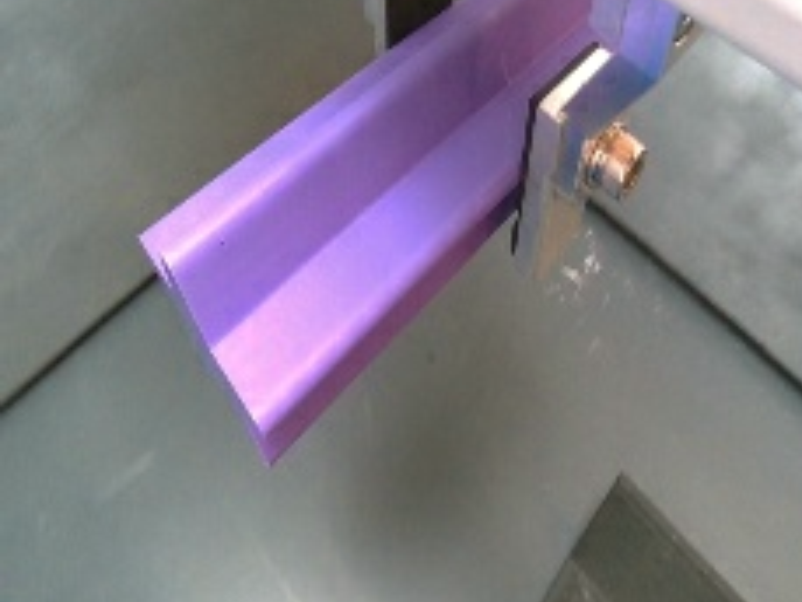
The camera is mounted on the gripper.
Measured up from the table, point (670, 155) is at 3.8 cm.
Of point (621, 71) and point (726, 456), point (621, 71) is higher.
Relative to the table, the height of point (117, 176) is 4.1 cm.
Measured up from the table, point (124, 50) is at 7.3 cm.
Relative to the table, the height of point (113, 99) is 6.2 cm.
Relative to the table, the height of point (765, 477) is 0.0 cm.
